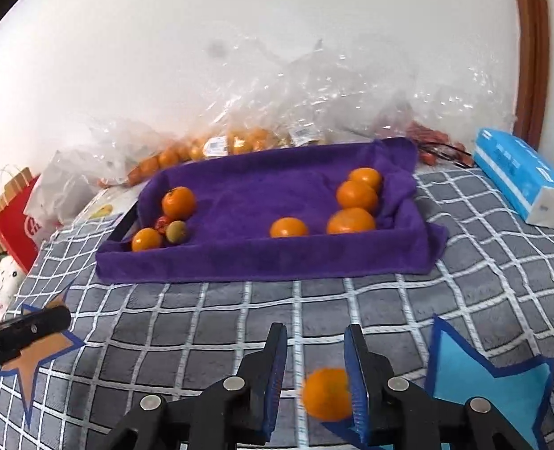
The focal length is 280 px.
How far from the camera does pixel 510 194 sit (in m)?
0.24

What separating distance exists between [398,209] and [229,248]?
157 mm

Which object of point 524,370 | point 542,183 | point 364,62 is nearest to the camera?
point 524,370

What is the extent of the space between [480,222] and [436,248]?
7.8 cm

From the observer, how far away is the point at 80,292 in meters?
0.26

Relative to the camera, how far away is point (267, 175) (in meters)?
0.39

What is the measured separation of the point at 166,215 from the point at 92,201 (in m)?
0.34

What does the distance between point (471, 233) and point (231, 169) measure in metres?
0.32

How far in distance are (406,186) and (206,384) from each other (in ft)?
0.77

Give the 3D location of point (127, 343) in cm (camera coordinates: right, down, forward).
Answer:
(-13.2, 9.5, 19.5)

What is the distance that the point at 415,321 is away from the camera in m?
0.17

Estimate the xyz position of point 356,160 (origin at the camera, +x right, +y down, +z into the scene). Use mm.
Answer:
(103, -88, 349)

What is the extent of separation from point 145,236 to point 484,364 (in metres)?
0.32

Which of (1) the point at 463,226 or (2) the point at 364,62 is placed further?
(2) the point at 364,62

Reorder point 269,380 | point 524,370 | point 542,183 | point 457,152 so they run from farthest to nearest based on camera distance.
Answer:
point 457,152 → point 542,183 → point 524,370 → point 269,380

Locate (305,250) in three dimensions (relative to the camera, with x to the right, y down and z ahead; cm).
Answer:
(2.2, 2.0, 21.2)

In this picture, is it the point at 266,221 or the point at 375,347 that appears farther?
the point at 266,221

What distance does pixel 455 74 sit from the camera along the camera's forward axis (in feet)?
1.34

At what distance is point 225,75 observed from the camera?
1.438ft

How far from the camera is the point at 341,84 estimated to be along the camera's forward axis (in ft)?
1.23

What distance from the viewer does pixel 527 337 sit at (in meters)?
0.11

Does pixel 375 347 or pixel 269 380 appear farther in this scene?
pixel 375 347

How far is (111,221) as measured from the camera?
395 mm
